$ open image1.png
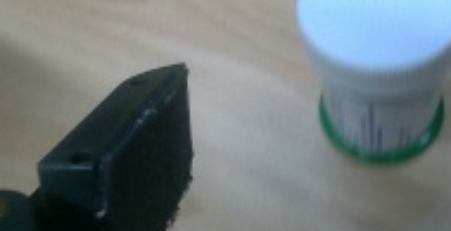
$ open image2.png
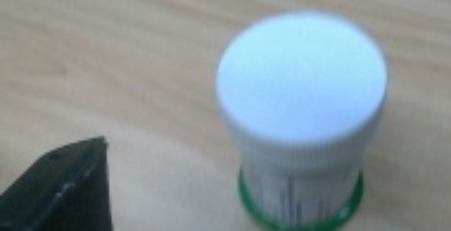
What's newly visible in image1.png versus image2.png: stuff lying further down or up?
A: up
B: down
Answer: B
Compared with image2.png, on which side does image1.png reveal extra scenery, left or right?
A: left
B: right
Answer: A
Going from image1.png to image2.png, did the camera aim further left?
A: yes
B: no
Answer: B
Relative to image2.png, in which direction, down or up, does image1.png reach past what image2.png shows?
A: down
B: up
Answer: A
